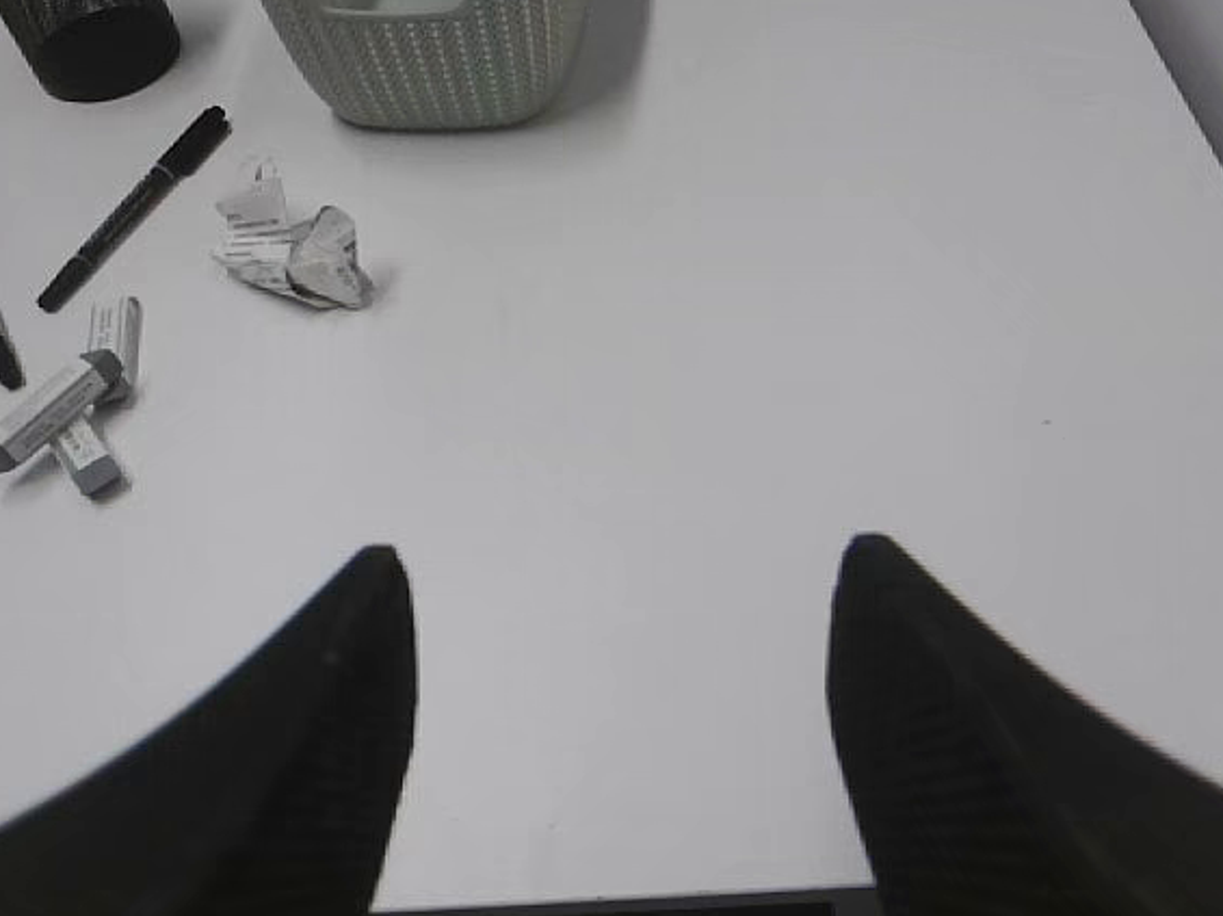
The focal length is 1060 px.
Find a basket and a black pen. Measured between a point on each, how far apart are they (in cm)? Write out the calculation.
Basket: at (418, 22), depth ≈ 47.1 cm
Black pen: at (211, 126), depth ≈ 54.2 cm
Difference across the image ≈ 12.3 cm
Depth difference = 54.2 - 47.1 = 7.1 cm
Straight-line distance = √(difference across the image² + depth difference²) = √(12.3² + 7.1²) = 14.2 cm
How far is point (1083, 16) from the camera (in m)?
0.554
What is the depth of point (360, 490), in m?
0.409
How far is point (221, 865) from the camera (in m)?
0.066
